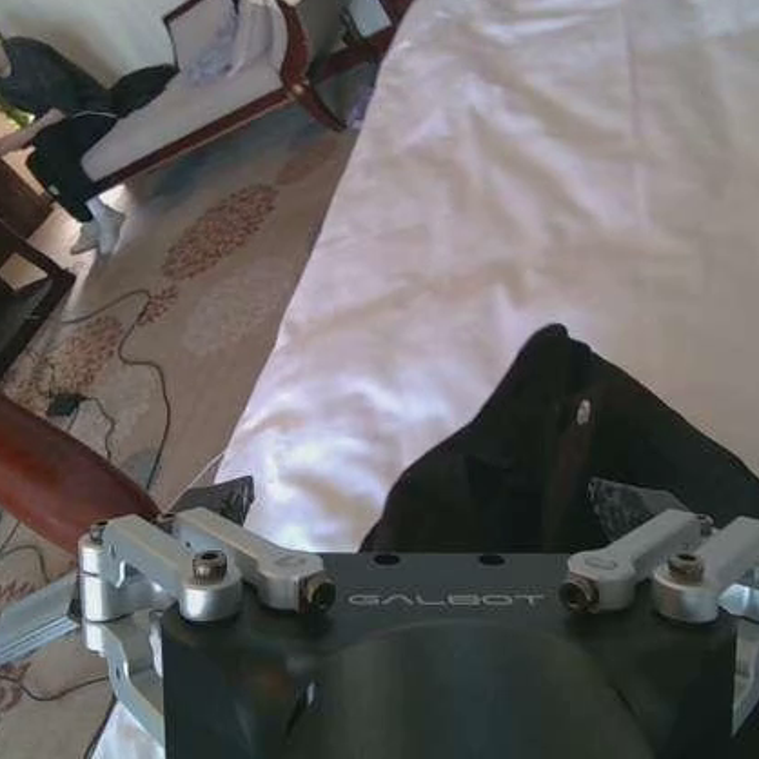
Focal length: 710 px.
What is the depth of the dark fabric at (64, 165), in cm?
346.1
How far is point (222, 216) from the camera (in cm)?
303.0
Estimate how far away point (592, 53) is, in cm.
87.7
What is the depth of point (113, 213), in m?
3.566
